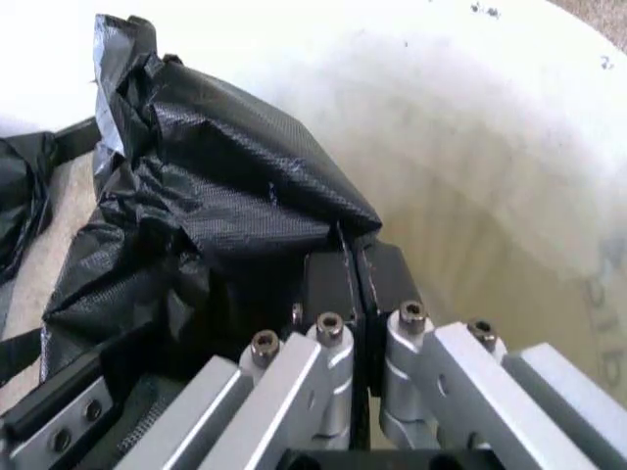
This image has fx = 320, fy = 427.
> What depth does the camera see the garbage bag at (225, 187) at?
14.0cm
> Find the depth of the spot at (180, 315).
14.7cm
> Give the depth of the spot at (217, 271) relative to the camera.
14.4cm
